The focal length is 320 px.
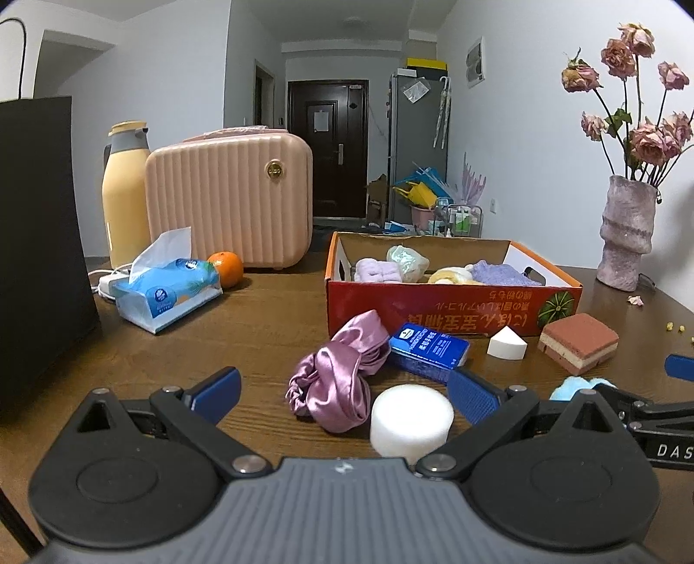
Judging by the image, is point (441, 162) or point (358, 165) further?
point (358, 165)

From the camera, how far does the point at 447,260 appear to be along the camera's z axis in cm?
55.7

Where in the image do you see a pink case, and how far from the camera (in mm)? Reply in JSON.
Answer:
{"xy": [230, 200], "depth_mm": 502}

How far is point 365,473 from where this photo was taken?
5.7 cm

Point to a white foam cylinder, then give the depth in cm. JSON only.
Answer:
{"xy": [410, 421], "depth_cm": 20.6}

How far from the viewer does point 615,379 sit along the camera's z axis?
267mm

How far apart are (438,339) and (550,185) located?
1.254 metres

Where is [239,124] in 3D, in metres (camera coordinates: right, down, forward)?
(-1.014, -1.575, 2.699)

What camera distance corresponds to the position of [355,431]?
0.237m

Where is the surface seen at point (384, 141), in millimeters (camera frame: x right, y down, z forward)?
(567, -2165, 4371)

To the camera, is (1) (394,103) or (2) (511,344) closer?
(2) (511,344)

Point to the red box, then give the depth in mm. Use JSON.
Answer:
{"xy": [434, 304], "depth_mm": 343}

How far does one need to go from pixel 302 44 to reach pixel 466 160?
3167 mm

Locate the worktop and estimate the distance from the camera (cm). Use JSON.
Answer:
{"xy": [260, 330], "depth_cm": 37.8}

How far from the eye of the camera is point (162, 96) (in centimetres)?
220.5

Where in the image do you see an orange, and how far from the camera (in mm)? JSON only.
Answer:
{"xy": [227, 268], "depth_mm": 475}

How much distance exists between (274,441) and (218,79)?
2.913 meters

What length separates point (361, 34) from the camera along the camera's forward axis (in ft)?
10.956

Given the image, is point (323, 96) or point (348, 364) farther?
point (323, 96)

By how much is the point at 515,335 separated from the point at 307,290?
0.989 ft

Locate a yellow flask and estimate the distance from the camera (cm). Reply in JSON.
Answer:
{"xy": [124, 195], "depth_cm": 50.8}

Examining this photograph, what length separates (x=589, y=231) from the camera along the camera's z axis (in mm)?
896

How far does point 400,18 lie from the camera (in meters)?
2.743
